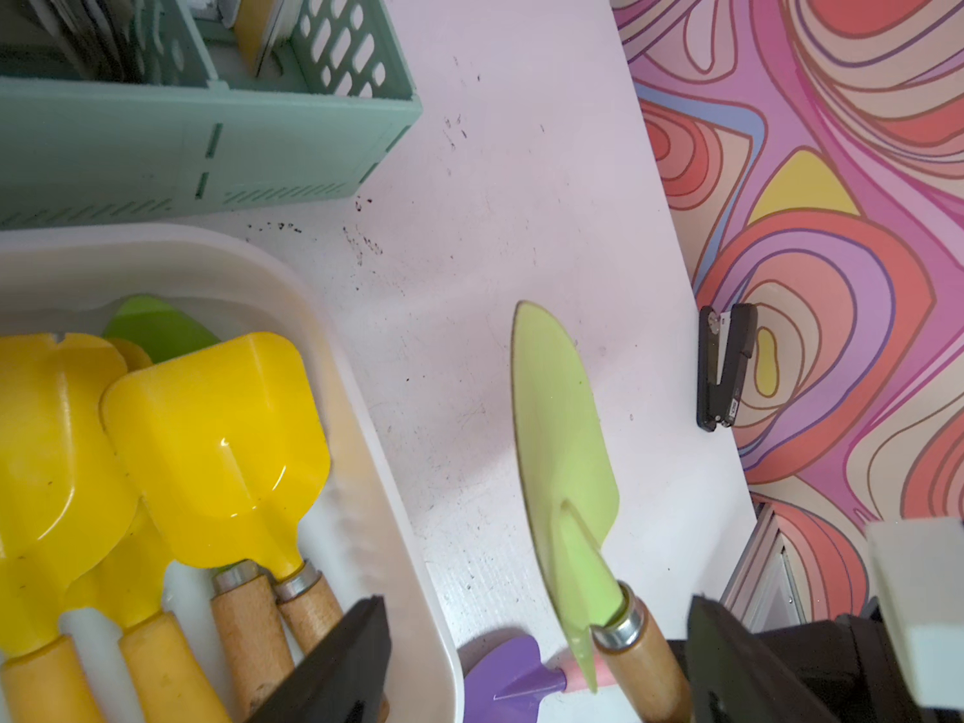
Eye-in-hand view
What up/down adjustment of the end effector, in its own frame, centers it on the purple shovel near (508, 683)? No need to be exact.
Looking through the wrist camera, the vertical separation between the gripper's forward line and the purple shovel near (508, 683) is 0.22 meters down.
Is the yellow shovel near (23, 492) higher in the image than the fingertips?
Yes.
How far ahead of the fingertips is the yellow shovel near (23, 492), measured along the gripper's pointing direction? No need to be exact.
In the gripper's forward direction, the gap from the tips to the yellow shovel near (23, 492) measures 0.05 meters.
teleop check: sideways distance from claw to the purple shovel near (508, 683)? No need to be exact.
Measured sideways from the fingers, the position of the purple shovel near (508, 683) is 0.02 meters left.
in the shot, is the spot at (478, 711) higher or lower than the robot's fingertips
In the shot, the spot at (478, 711) appears lower than the robot's fingertips.
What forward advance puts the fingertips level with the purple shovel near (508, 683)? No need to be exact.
The fingertips would draw level with the purple shovel near (508, 683) after a forward move of 0.12 meters.
